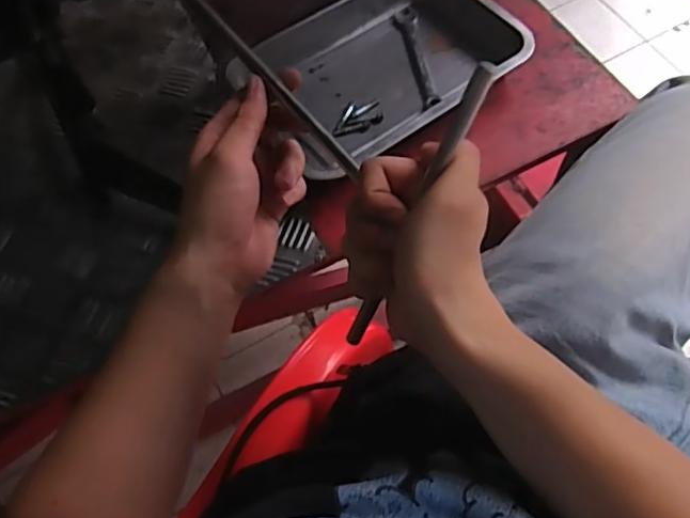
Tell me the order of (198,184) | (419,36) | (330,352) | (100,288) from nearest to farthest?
(198,184) → (330,352) → (100,288) → (419,36)

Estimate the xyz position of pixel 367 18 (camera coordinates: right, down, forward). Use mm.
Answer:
(30, -296, 764)

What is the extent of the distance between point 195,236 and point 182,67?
1.402ft

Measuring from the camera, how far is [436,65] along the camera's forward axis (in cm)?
70.6

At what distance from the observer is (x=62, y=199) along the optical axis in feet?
2.144

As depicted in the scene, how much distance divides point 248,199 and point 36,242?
0.336 meters

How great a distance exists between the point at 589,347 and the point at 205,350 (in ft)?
0.934

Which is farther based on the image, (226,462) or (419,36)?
(419,36)

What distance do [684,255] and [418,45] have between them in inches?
15.36

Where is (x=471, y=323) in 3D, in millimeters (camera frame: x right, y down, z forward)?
(65, 33, 307)

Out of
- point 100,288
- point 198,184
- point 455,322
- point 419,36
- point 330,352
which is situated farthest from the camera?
point 419,36

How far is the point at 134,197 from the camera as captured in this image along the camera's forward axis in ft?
2.151

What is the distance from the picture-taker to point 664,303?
492mm

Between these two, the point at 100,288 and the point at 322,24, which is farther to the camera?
the point at 322,24

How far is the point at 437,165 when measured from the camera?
31.4 centimetres

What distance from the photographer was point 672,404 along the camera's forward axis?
0.447m

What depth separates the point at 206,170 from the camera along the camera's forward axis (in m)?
0.390

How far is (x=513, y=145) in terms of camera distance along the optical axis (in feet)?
2.158

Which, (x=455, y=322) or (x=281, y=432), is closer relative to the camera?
(x=455, y=322)

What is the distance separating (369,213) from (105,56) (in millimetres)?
570

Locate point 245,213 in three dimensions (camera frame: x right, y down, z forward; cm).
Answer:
(-6.3, -2.9, 39.3)

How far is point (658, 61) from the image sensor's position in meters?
1.385

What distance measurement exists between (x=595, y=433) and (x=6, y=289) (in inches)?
20.91
